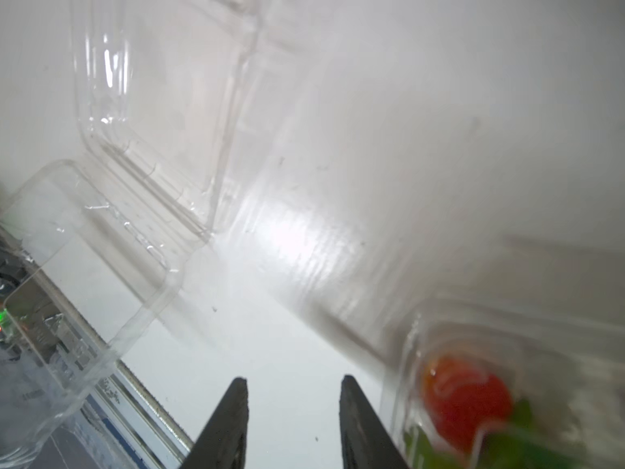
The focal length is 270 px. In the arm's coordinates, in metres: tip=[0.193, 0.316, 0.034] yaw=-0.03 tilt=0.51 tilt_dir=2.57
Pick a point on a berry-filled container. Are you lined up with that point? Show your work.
Berry-filled container: pixel (525, 379)
Where the gripper would land: (313, 349)
Error right in the image: about 0.073 m
Error up in the image: about 0.010 m (as if seen from straight overhead; perspective puts the point's pixel below the landing spot)
Image right, in the arm's axes = (cos(yaw), sin(yaw)) = (cos(-0.03), sin(-0.03)) = (1.000, -0.030)
Image up, in the arm's axes = (-sin(yaw), cos(yaw)) = (0.030, 1.000)
Move = error right * image right + error up * image up = 0.073 * (1.000, -0.030) + 0.010 * (0.030, 1.000) = (0.073, 0.008) m
Goal = tip + move = (0.193, 0.316) + (0.073, 0.008) = (0.266, 0.324) m
Length of the move = sqrt(0.073^2 + 0.008^2) = 0.073 m
Lined up (within 0.02 m)? 0.073 >= 0.02, so no
